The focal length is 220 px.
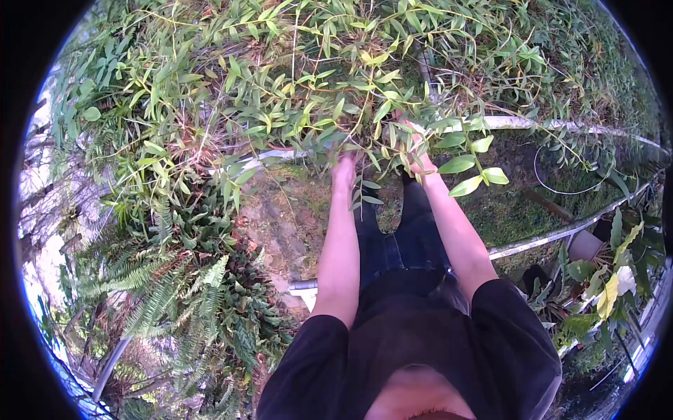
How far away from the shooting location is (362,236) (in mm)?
634

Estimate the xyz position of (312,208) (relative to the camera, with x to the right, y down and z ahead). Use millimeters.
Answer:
(-152, -7, 1357)

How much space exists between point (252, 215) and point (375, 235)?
102.6 centimetres

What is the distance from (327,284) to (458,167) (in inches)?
11.98

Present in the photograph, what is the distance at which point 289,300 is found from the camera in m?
1.672

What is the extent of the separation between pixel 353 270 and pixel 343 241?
0.211ft

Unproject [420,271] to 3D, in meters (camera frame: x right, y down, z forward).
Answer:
(0.202, 0.151, 0.484)

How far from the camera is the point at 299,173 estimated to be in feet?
4.213

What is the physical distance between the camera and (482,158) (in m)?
1.107

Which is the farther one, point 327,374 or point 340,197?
point 340,197

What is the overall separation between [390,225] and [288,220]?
0.668 meters

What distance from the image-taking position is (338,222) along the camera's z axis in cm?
47.0

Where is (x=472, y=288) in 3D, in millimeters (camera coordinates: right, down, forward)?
(258, 150, 334)

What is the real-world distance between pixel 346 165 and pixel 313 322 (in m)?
0.349

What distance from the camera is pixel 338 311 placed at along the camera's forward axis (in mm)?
363

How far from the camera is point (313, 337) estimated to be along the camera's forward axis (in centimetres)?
27.6

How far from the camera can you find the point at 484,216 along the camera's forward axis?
1.359 m

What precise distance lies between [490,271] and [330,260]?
323 mm

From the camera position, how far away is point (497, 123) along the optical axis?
1.749 ft
